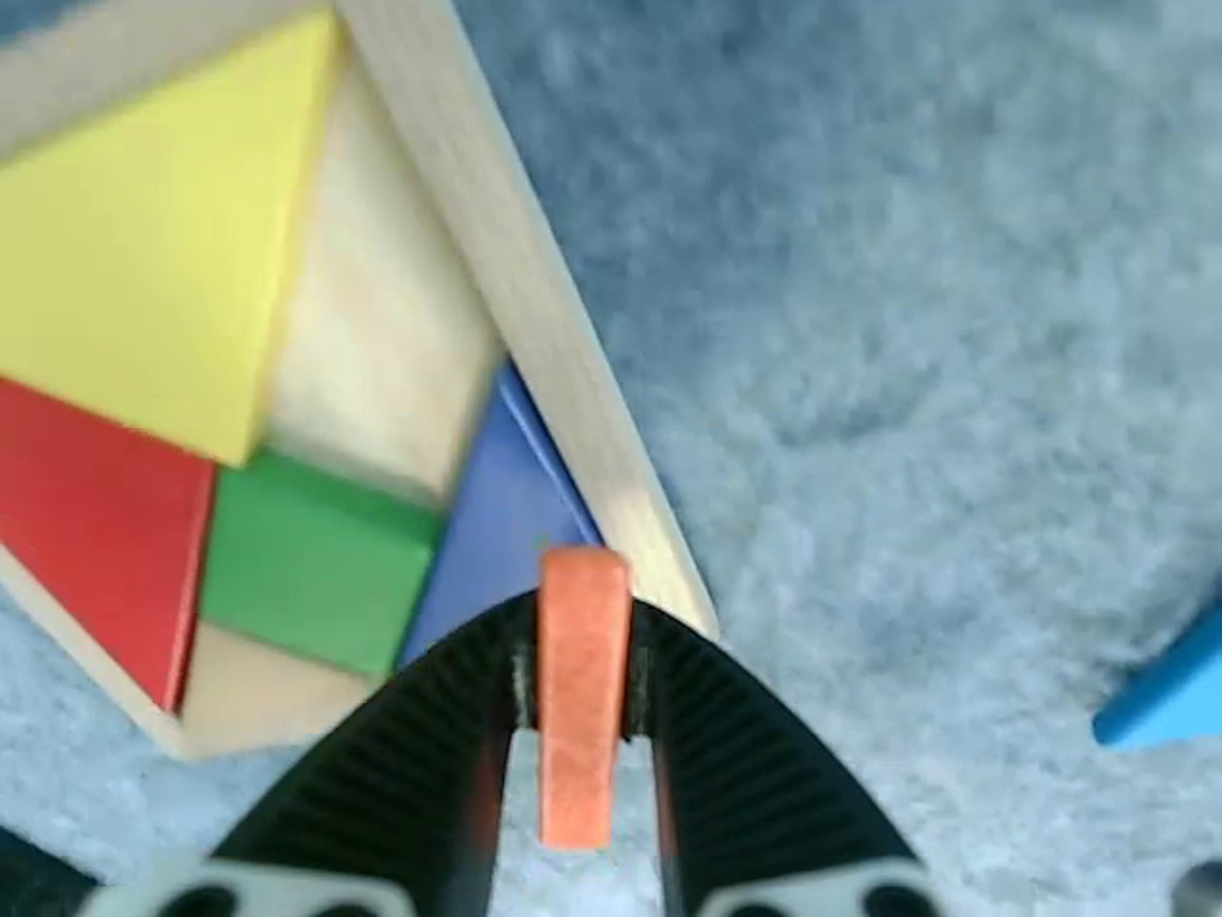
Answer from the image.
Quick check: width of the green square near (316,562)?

Something like 0.035 metres.

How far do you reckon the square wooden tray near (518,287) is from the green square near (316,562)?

I'd say 0.062 metres.

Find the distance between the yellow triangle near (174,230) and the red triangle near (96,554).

It's about 0.066 metres.

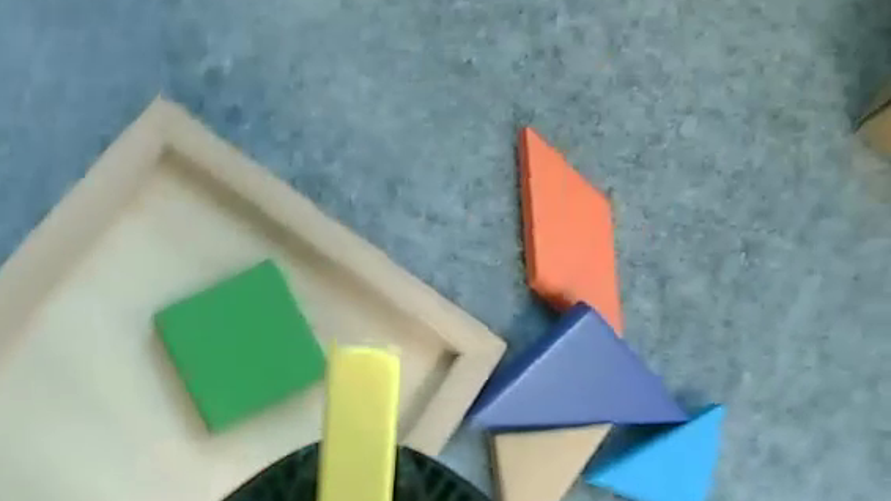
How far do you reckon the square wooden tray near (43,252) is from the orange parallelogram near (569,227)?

I'd say 0.144 metres.

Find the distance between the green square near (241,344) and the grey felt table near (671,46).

It's about 0.175 metres.

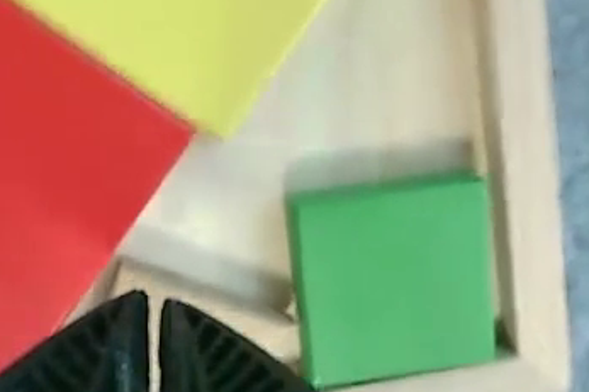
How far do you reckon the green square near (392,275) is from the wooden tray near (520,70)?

I'd say 0.042 metres.

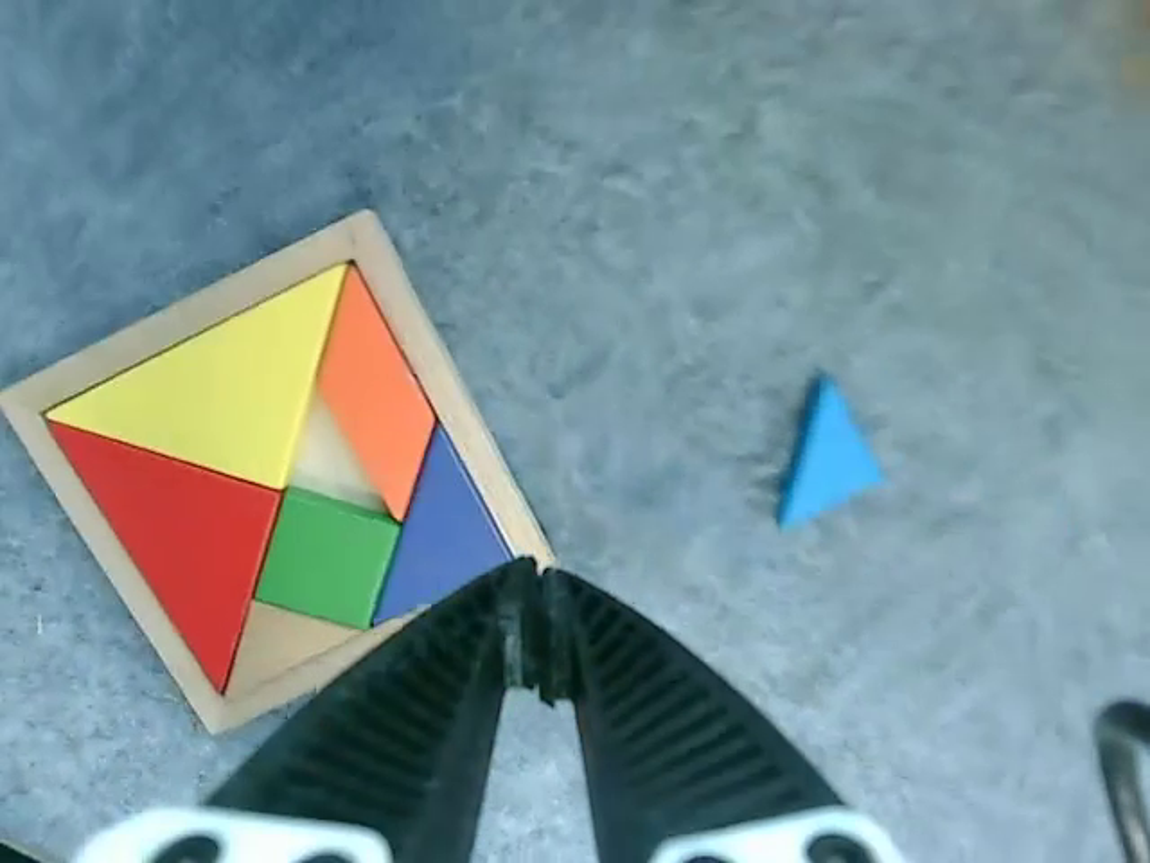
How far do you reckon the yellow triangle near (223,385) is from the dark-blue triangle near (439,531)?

I'd say 0.074 metres.

